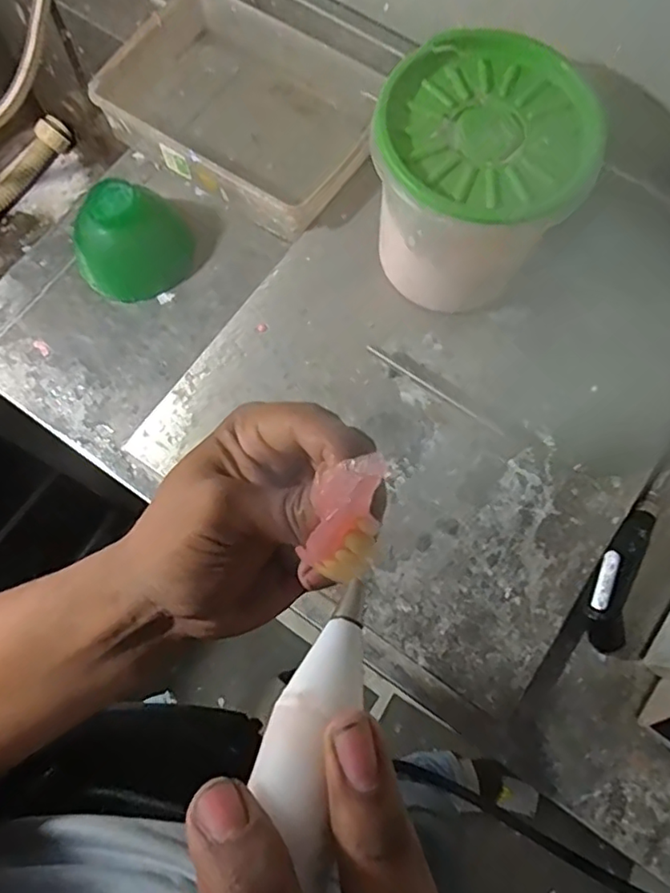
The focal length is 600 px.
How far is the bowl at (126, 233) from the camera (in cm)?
60.0
